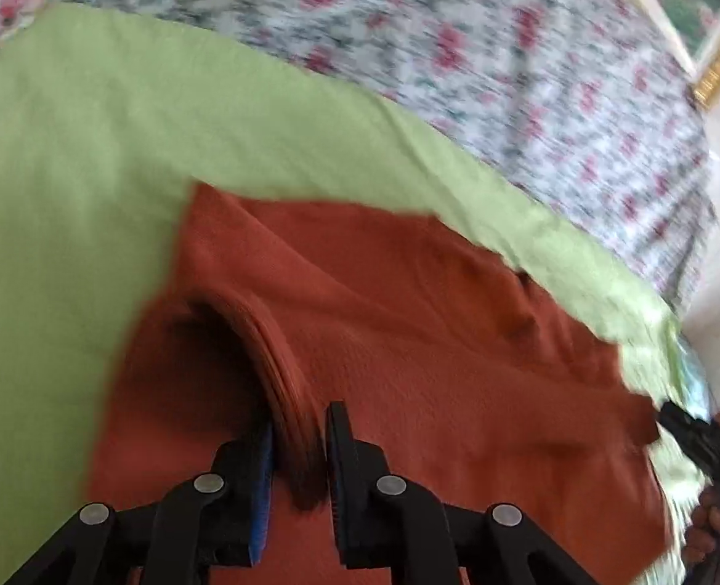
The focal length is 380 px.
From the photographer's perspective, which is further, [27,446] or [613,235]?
[613,235]

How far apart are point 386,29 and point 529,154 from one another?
0.798 feet

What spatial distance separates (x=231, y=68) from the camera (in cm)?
28.0

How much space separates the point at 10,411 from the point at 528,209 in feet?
1.70

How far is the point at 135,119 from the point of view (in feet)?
0.66

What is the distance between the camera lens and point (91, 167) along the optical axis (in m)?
0.17

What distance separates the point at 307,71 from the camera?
1.112ft

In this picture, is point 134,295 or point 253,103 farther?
point 253,103

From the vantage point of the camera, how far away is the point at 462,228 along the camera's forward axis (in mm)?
339

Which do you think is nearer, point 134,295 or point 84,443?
point 84,443

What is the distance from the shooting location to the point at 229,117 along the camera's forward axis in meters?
0.25

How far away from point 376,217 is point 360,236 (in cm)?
2.6

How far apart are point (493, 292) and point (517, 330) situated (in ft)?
0.12

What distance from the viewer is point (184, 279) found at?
0.528 ft

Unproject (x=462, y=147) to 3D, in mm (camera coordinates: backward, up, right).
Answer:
(-427, 175, 129)

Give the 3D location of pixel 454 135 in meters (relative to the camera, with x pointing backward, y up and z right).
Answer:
(-0.415, 0.186, 0.117)

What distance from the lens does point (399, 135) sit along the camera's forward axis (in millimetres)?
354

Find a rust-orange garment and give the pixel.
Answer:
[403, 343]
